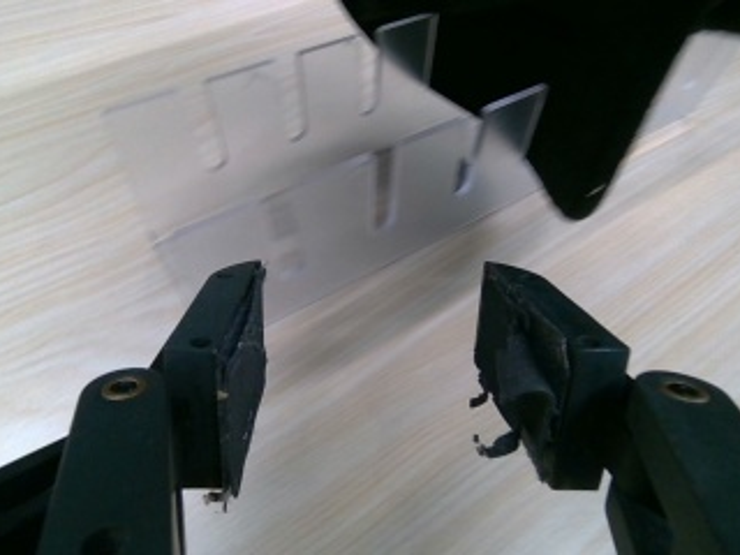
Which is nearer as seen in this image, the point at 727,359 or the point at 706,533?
the point at 706,533

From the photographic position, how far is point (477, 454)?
0.175 metres

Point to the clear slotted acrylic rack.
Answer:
(304,197)

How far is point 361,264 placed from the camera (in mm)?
207

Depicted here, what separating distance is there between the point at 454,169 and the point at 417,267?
0.048 metres

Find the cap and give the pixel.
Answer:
(558, 105)

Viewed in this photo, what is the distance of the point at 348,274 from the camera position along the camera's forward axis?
205 millimetres

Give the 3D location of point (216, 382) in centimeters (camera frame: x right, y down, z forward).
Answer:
(-2.3, 1.5, 7.2)

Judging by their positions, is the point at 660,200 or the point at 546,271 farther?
the point at 660,200

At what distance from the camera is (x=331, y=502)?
0.530 feet

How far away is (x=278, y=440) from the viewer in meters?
0.172

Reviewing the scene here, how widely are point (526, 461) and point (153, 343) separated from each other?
0.143m

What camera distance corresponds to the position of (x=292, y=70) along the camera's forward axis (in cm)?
19.9

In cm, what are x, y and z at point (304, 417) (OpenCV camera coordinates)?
(-2.4, 5.0, 17.8)

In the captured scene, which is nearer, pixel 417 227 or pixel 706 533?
pixel 706 533

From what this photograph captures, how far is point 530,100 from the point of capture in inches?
7.43

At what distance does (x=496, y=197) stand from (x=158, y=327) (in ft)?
0.518

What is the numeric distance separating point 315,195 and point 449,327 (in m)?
0.084

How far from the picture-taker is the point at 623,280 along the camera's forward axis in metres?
0.230
